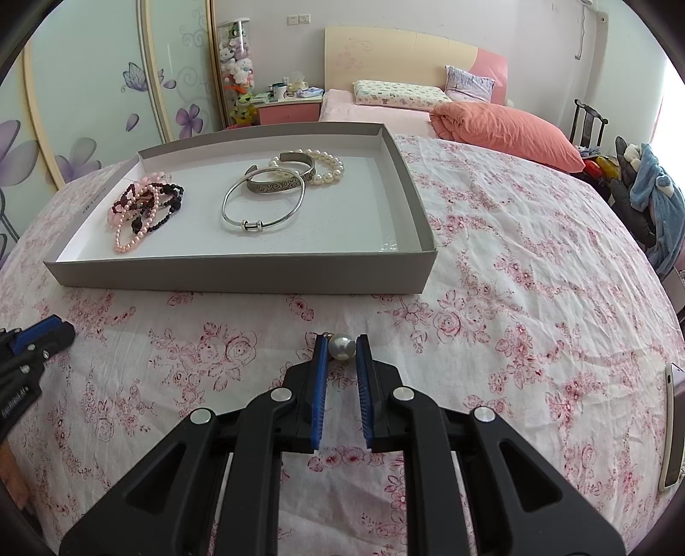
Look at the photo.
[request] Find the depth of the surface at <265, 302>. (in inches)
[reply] 5.7
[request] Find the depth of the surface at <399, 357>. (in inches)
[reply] 4.9
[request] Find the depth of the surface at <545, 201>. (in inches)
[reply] 9.1
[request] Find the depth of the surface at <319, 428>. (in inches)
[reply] 2.7
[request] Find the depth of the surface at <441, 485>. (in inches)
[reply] 1.6
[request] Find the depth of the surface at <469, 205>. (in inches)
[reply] 8.4
